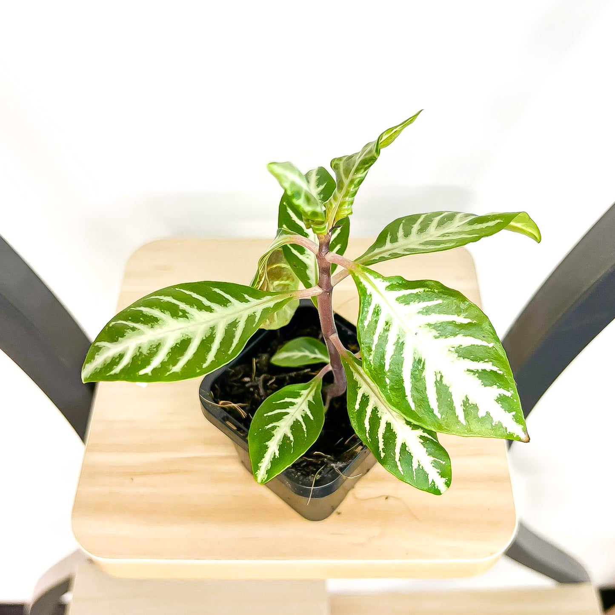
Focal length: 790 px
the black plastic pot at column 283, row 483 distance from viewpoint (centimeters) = 43.8
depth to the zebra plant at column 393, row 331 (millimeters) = 331
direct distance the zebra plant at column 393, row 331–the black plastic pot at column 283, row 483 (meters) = 0.147
